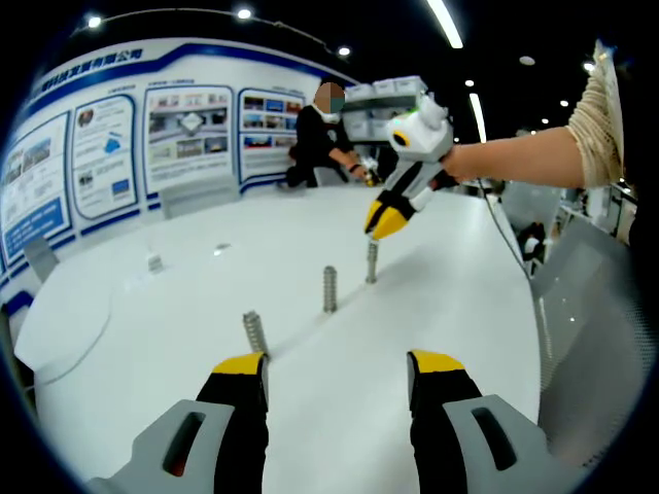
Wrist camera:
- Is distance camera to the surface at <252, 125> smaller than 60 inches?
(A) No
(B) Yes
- (A)
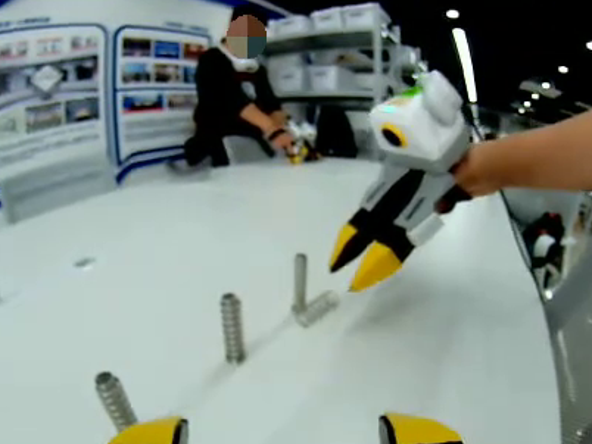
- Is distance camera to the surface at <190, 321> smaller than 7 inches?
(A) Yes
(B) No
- (B)
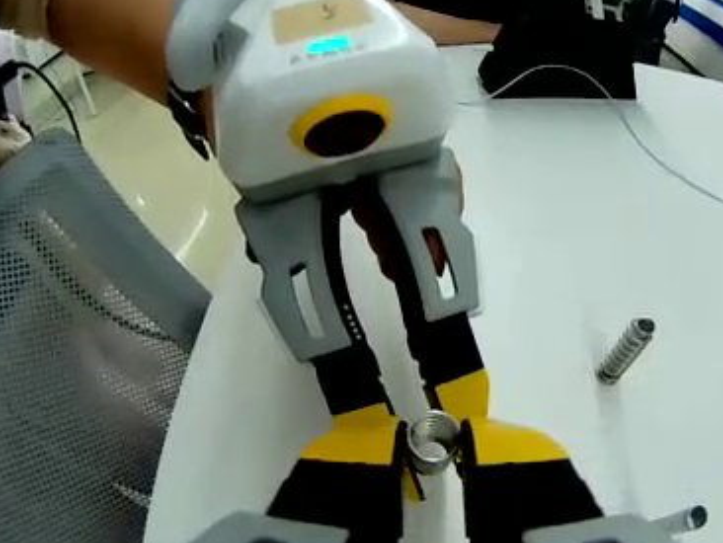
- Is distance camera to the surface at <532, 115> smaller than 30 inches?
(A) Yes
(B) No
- (A)
